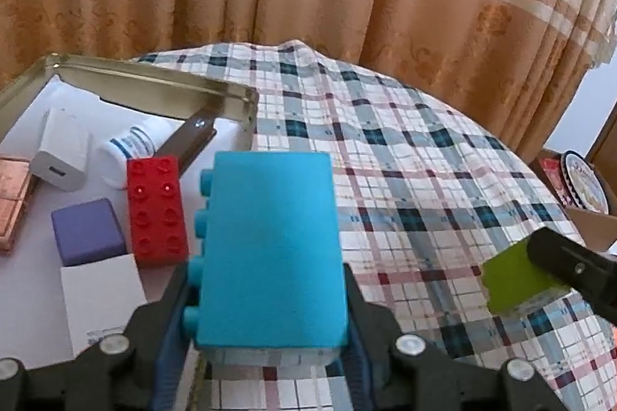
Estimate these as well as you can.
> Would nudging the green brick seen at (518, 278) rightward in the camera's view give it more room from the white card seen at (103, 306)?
yes
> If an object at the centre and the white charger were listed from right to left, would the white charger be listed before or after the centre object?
after
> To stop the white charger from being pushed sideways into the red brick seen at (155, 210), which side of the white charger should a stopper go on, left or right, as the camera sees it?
right
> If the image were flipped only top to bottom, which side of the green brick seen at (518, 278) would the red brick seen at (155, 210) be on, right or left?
left
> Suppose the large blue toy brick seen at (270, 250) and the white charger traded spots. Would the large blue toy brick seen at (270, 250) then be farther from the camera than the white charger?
yes
